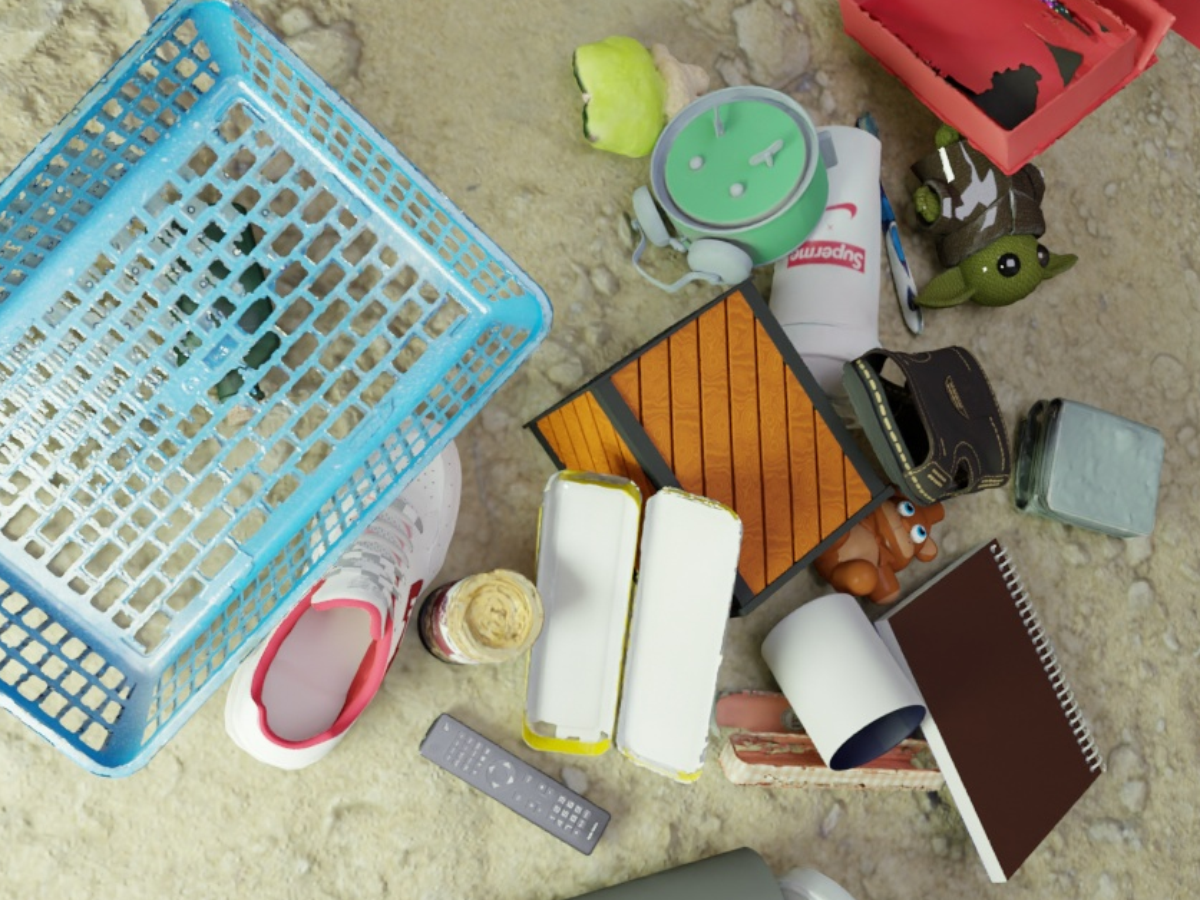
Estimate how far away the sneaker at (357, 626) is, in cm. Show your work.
Edge pixels: (461, 475), (227, 735)
Physical size parallel to the image plane ≈ 21.4 cm
Apparent size = √((461 − 227)² + (735 − 475)²) = 350 px
Focal length ≈ 1320 px
Distance = focal length × physical size ÷ apparent size = 1320 × 21.4 ÷ 350 = 80.7 cm
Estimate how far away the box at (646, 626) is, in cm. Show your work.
Edge pixels: (634, 481), (587, 754)
Physical size parallel to the image plane ≈ 17.5 cm
Apparent size = √((634 − 587)² + (754 − 481)²) = 277 px
Distance = focal length × physical size ÷ apparent size = 1320 × 17.5 ÷ 277 = 83.4 cm
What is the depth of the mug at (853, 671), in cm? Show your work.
Edge pixels: (802, 605), (888, 752)
Physical size parallel to the image plane ≈ 12.2 cm
Apparent size = √((888 − 802)² + (752 − 605)²) = 170 px
Distance = focal length × physical size ÷ apparent size = 1320 × 12.2 ÷ 170 = 94.7 cm
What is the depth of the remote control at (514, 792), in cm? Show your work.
Edge pixels: (427, 730), (602, 837)
Physical size parallel to the image plane ≈ 13.5 cm
Apparent size = √((602 − 427)² + (837 − 730)²) = 205 px
Distance = focal length × physical size ÷ apparent size = 1320 × 13.5 ÷ 205 = 86.9 cm
